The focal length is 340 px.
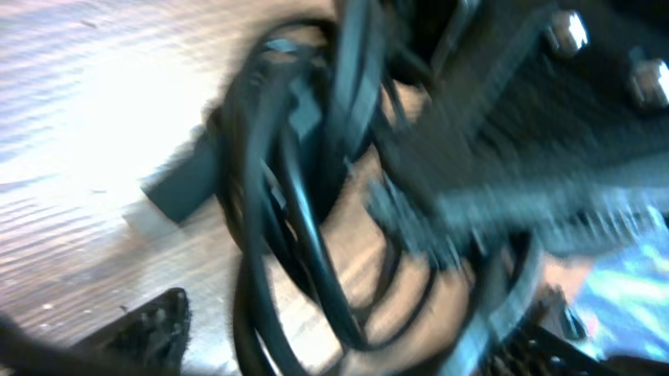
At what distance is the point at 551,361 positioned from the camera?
0.062 m

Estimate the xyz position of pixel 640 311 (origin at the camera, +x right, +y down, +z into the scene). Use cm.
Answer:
(73.4, 29.7, 81.1)

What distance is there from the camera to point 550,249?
0.224ft

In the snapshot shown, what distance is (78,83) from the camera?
0.698 feet

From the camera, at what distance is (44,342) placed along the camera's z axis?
0.189 m

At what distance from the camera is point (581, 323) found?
47.0 centimetres

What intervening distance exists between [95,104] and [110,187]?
0.177 ft

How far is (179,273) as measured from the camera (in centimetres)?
23.3

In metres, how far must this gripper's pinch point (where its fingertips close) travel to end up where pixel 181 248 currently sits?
0.176

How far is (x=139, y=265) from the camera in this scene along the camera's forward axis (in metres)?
0.220

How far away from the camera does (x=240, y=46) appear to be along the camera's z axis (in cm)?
27.5

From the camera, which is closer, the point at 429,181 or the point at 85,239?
the point at 429,181

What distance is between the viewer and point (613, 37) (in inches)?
2.94

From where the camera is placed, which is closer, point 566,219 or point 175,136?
point 566,219

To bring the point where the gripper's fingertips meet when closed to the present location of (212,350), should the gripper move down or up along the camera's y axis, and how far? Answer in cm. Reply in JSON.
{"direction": "down", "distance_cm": 8.1}

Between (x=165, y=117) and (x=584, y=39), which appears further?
(x=165, y=117)

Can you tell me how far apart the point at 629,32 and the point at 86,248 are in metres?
0.264

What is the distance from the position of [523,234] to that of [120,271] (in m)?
0.233

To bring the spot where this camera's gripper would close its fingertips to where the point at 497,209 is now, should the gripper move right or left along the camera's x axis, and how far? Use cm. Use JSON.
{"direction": "right", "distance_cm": 2.7}

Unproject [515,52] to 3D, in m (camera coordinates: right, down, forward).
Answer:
(0.039, -0.029, 0.072)

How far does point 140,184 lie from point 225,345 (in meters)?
0.128

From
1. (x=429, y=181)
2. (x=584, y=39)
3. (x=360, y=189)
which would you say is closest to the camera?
(x=429, y=181)

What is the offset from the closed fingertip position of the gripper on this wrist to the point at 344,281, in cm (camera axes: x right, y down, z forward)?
(0.9, 5.0, 21.1)

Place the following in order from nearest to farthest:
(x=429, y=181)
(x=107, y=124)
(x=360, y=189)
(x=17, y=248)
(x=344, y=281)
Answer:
(x=429, y=181) → (x=17, y=248) → (x=107, y=124) → (x=344, y=281) → (x=360, y=189)

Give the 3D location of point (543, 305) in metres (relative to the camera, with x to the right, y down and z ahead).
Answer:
(0.287, 0.162, 0.466)

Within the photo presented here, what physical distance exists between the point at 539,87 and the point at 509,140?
0.068 ft

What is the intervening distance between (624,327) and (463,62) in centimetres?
111.1
